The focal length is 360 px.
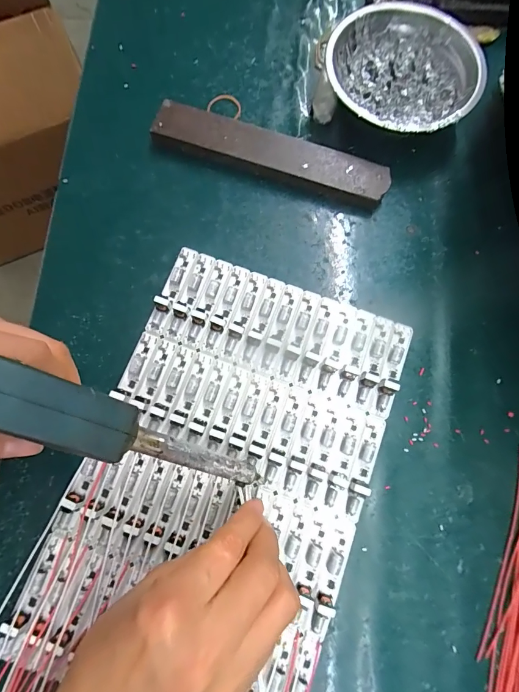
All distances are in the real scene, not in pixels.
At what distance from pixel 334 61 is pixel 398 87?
6.4 centimetres

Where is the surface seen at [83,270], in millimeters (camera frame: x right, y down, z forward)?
(-142, -61, 290)

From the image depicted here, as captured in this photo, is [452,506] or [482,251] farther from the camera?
[482,251]

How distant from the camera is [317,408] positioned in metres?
0.266

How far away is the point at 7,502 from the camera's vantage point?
0.809ft

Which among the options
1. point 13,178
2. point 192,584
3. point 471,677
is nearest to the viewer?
point 192,584

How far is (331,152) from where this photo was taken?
0.981ft

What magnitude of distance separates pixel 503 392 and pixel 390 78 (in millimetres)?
290

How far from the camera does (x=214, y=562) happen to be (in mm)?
181

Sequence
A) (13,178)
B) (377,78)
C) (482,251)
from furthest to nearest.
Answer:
(13,178), (377,78), (482,251)

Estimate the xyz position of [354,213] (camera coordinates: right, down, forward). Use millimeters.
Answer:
(81, -113, 306)

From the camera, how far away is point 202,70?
337 mm

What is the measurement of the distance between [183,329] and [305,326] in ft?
0.309

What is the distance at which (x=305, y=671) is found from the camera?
8.88 inches

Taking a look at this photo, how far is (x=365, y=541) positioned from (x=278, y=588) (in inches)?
3.50

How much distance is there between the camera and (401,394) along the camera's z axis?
26.9 cm

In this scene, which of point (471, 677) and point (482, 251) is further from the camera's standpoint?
point (482, 251)

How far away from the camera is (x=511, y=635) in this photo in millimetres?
231

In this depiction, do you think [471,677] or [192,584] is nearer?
[192,584]

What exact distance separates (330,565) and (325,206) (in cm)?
27.4

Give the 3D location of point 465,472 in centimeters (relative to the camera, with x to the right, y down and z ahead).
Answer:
(14.7, 9.0, 25.7)

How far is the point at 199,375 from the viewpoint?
10.58 inches

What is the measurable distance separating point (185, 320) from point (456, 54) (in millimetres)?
327
